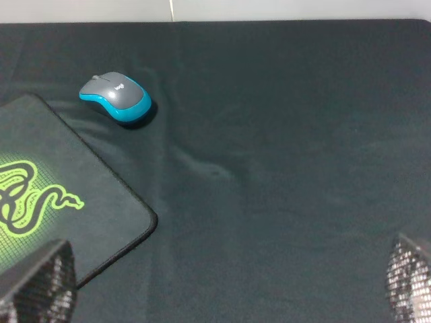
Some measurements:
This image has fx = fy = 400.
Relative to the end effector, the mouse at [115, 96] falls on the left.
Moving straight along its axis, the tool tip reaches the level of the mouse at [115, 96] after 36.0 centimeters.
